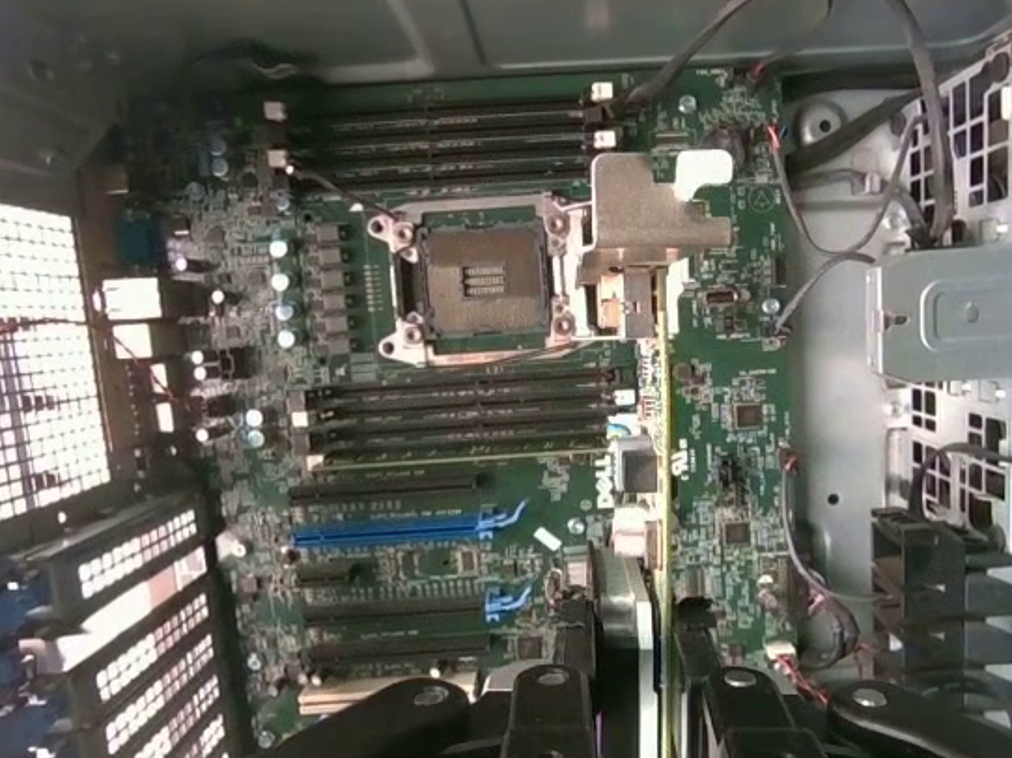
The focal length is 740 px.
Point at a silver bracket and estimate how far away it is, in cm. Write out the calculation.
Position in the image: (958, 312)
Edges: (980, 247), (986, 376)
Apparent span = √((986 - 980)² + (376 - 247)²) = 129 px
True span ≈ 4.8 cm
Depth = focal length × true span / apparent span = 740 × 4.8 / 129 = 27.5 cm
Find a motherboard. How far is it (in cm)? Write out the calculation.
Position in the image: (482, 363)
Edges: (194, 427), (782, 341)
Apparent span = √((782 - 194)² + (427 - 341)²) = 594 px
True span ≈ 28.2 cm
Depth = focal length × true span / apparent span = 740 × 28.2 / 594 = 35.1 cm
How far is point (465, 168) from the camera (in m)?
0.337
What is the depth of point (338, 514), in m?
0.355
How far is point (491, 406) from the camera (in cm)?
34.9
